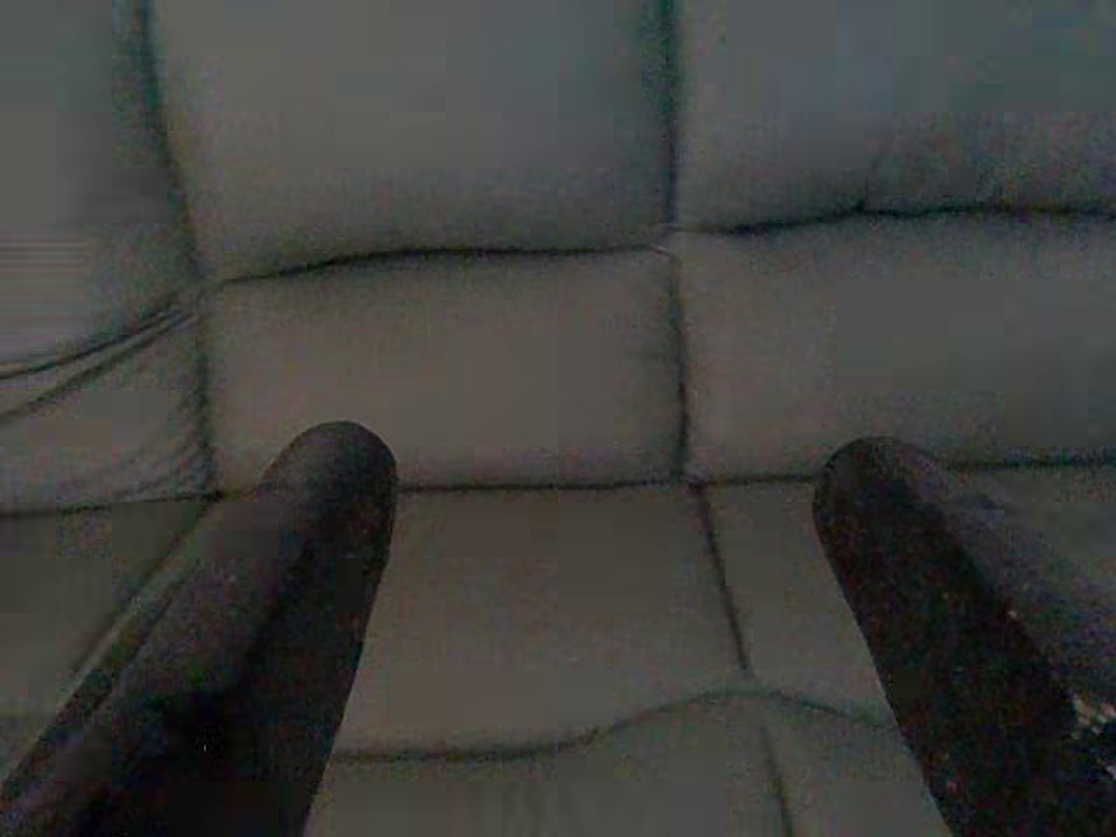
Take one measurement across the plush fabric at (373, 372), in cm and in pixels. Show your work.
Real size ≈ 52.7 cm
Edges: (210, 375), (676, 367)
Size in pixels = √((676 − 210)² + (375 − 367)²) = 466 px
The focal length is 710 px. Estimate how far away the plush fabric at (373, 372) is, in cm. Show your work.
Depth = focal length × real size ÷ size in pixels = 710 × 52.7 ÷ 466 = 80.3 cm
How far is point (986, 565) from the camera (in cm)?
6.9
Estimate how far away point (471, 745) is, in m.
0.502
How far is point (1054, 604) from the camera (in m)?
0.064
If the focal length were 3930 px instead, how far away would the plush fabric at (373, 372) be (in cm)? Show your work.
Depth = focal length × real size ÷ size in pixels = 3930 × 52.7 ÷ 466 = 444.4 cm
